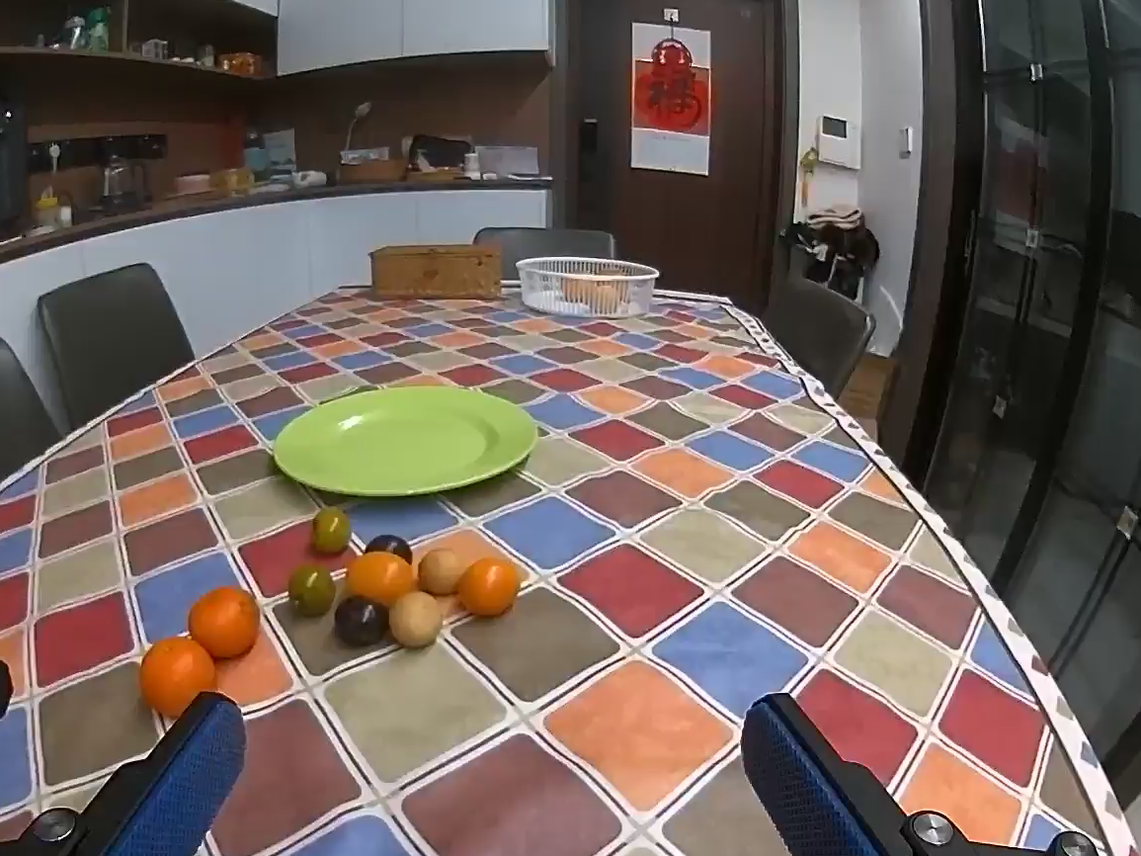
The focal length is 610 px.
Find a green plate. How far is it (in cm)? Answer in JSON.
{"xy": [382, 443], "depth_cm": 52.7}
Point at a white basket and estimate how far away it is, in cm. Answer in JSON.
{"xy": [563, 287], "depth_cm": 100.0}
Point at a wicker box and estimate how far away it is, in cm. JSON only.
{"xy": [404, 269], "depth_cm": 112.2}
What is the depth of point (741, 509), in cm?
43.8
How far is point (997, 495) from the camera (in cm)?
131.9
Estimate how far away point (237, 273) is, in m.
1.664
